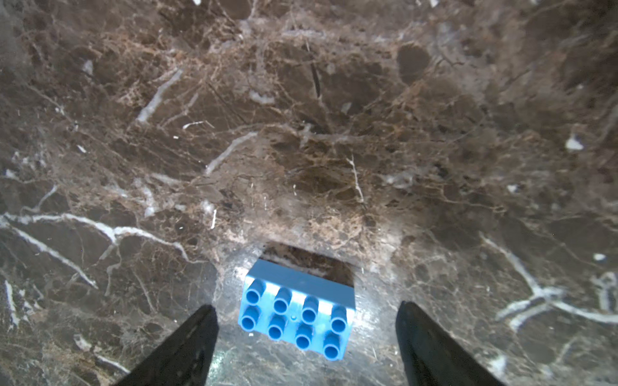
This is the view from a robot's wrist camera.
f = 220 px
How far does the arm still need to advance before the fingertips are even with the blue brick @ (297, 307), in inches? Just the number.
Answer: 0.7
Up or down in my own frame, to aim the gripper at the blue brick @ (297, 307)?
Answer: down
